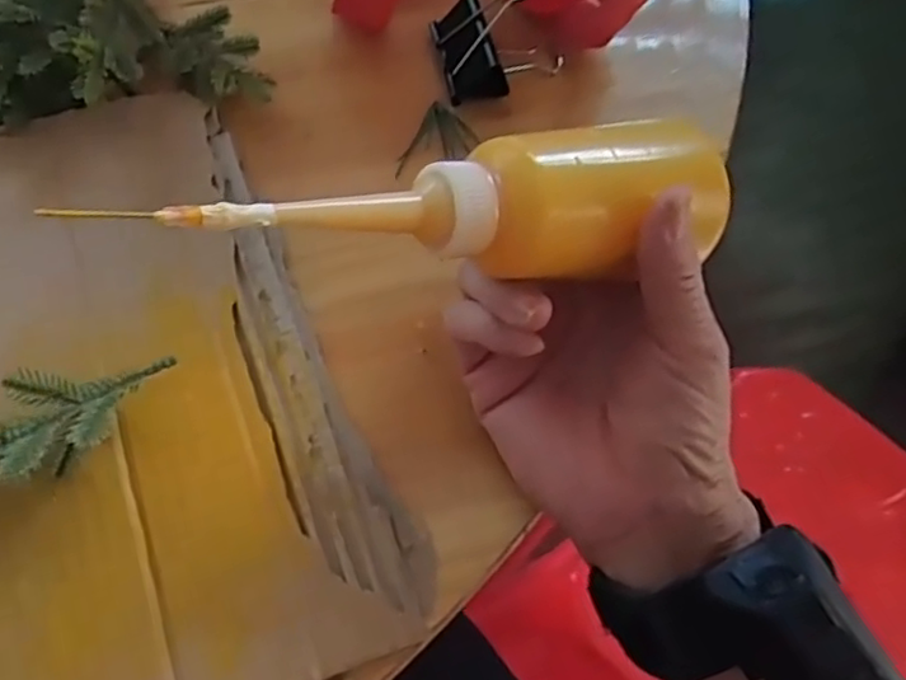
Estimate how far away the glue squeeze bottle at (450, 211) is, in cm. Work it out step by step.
Endpoints: (48, 216), (713, 141)
Physical span ~ 20.1 cm
Apparent span = sqrt((713 - 48)**2 + (216 - 141)**2) = 669 px
Focal length ~ 800 px
Depth = focal length * physical span / apparent span = 800 * 20.1 / 669 = 24.0 cm
